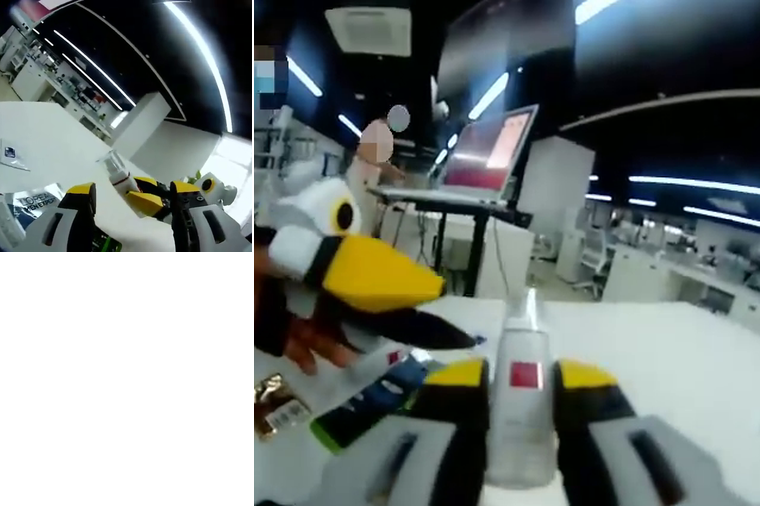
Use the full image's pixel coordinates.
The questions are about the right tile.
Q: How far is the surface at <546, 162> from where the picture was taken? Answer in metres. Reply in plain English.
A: The camera is 4.62 m from the surface at <546, 162>.
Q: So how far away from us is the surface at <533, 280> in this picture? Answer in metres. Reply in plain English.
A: It's 3.50 m away.
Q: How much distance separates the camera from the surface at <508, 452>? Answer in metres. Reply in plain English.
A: Roughly 0.07 m.
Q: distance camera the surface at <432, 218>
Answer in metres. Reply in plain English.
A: About 1.70 m from the camera.
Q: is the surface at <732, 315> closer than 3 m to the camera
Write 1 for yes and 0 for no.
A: 1
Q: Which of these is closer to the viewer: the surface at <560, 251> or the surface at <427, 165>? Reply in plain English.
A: The closer one is the surface at <560, 251>.
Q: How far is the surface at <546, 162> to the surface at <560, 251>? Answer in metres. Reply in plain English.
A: Roughly 1.88 m.
